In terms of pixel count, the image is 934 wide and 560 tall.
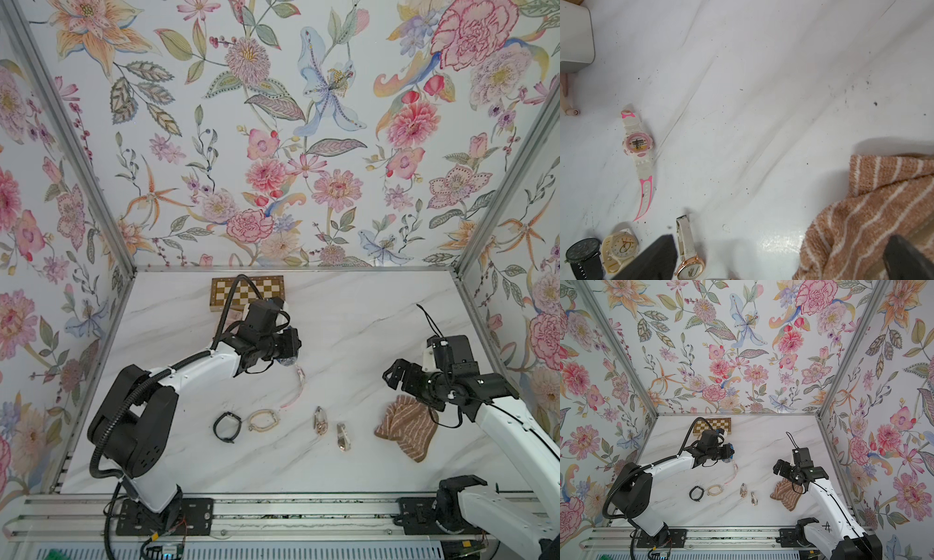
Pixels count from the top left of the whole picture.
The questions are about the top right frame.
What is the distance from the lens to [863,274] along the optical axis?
0.489ft

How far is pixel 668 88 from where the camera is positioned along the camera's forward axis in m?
0.289

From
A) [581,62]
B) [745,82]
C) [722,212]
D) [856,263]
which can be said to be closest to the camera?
[856,263]

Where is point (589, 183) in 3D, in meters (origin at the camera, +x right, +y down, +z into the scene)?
(-0.255, 0.065, 0.413)

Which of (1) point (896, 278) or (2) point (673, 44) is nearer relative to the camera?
(1) point (896, 278)

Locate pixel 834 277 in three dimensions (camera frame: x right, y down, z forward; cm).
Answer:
(5.8, 8.4, 14.3)

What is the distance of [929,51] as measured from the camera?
0.455 ft

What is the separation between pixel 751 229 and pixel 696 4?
24.2 cm

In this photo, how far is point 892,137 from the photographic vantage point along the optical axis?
0.519 feet

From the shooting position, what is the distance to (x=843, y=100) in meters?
0.176

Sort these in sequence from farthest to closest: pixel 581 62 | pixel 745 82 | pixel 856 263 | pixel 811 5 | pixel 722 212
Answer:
1. pixel 581 62
2. pixel 722 212
3. pixel 745 82
4. pixel 811 5
5. pixel 856 263

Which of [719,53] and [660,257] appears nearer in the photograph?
[660,257]

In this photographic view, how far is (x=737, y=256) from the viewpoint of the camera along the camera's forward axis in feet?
0.837

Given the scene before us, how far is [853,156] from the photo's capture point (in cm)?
16.6

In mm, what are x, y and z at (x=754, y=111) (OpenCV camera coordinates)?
(9, -27, 224)

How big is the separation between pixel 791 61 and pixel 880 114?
9.0 cm

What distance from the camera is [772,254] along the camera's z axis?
0.230 meters

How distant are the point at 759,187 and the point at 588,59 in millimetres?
335

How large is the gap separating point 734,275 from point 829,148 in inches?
6.87

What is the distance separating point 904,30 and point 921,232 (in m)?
0.136

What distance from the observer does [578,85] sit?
0.409 meters

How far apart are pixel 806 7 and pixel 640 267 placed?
203 millimetres

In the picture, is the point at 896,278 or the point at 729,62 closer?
the point at 896,278
